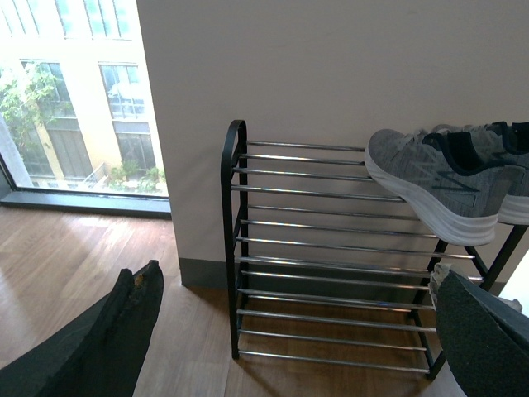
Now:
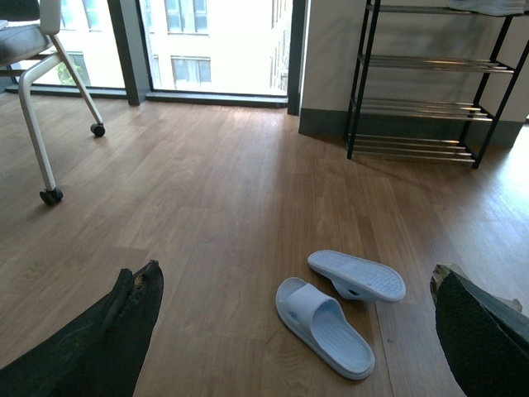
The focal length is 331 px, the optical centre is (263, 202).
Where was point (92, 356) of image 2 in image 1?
on the gripper
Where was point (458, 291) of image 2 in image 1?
on the gripper
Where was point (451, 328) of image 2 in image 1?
on the gripper
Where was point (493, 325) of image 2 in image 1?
on the gripper
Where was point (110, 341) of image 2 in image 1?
on the gripper
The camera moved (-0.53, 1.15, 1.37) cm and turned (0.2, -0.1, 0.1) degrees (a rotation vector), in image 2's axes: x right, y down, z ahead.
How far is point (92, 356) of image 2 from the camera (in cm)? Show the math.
In image 1: it moves with the camera, so can't triangulate
Depth by eye: about 6.5 cm
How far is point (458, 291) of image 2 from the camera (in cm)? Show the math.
In image 1: it moves with the camera, so can't triangulate
Depth by eye: about 8.6 cm
